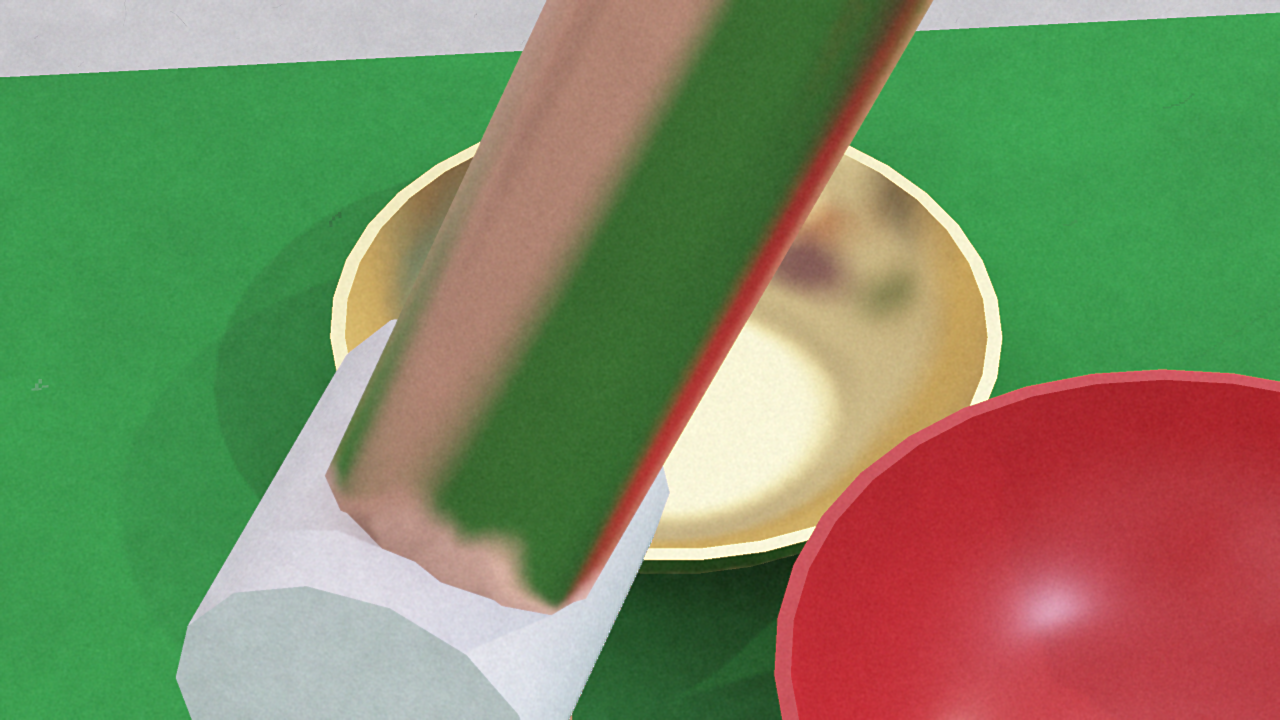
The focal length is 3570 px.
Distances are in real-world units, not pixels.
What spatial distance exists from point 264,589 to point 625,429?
5.8 cm

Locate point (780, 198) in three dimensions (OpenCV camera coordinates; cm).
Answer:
(1.7, -1.9, 42.4)

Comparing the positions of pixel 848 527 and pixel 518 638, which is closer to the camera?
pixel 518 638

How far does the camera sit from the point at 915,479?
0.70m

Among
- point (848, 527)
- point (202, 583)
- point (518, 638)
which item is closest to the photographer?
point (518, 638)

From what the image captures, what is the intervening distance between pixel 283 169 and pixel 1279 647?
10.42 inches

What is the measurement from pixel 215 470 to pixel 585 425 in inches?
12.76

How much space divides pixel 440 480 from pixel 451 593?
0.76 inches

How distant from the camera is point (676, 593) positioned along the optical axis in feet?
2.43

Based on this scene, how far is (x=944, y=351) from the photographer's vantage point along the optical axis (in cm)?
76.6

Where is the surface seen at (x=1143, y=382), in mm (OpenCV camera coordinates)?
(101, 4, 713)

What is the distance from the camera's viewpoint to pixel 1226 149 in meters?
0.85

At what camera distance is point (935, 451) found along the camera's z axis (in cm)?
70.3

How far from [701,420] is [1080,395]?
0.10 m

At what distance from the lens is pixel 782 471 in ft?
2.50

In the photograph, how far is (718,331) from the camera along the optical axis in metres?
0.45

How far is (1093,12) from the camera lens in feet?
6.29

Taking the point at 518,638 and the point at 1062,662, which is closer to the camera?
the point at 518,638

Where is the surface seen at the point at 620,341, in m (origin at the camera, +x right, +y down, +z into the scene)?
(-0.002, -0.002, 0.439)

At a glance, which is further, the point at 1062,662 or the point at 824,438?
the point at 824,438

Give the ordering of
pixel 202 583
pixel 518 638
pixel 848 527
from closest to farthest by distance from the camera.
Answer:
pixel 518 638 → pixel 848 527 → pixel 202 583

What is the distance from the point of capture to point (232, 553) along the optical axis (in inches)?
19.56

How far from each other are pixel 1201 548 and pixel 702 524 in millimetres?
104
